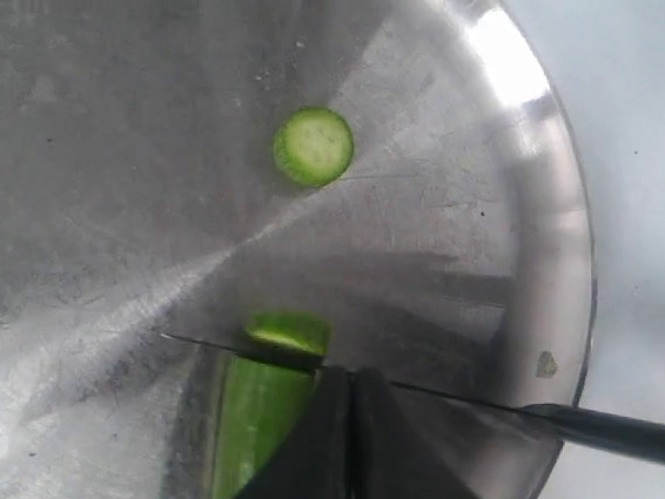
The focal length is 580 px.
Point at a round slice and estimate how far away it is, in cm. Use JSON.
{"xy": [314, 146], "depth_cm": 17.8}
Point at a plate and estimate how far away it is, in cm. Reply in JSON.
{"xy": [558, 270], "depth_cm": 21.6}
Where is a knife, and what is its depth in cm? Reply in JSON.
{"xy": [464, 403], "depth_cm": 19.3}
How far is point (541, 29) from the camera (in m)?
0.237
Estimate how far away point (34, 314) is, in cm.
15.3
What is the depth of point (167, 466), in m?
0.161
